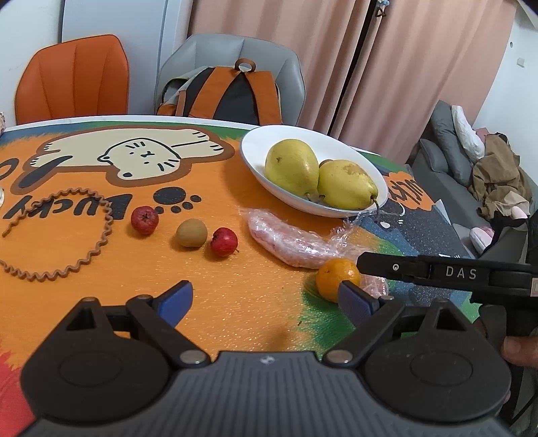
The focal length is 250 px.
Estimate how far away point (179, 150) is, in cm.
33.6
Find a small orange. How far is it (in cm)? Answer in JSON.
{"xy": [337, 270], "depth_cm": 19.4}
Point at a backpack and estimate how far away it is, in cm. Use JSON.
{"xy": [236, 94], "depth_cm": 63.0}
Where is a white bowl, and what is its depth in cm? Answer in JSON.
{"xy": [256, 143], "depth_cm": 32.9}
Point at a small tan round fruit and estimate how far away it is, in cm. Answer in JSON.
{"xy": [191, 234], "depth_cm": 21.0}
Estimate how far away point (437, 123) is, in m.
1.588
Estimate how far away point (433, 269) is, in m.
0.128
